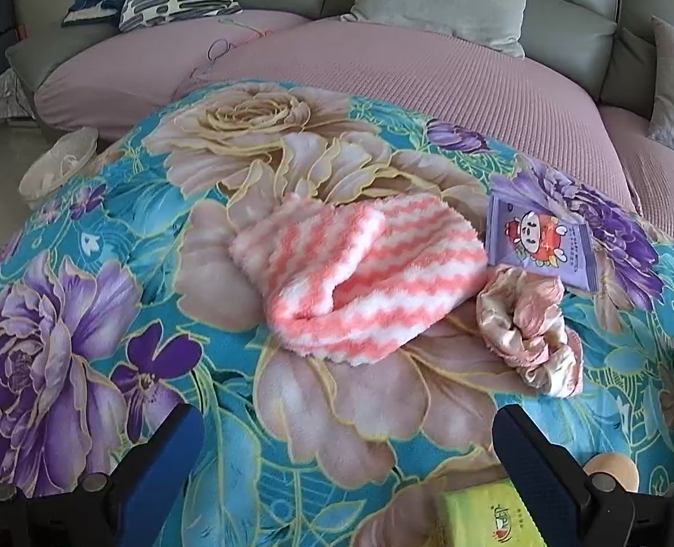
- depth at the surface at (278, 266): 8.3 inches
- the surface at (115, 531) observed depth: 2.0 inches
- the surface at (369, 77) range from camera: 17.8 inches
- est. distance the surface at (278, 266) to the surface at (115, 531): 6.7 inches
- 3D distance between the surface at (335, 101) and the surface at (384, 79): 4.7 inches
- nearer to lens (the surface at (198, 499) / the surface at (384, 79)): the surface at (198, 499)
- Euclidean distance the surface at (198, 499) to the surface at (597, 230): 15.2 inches
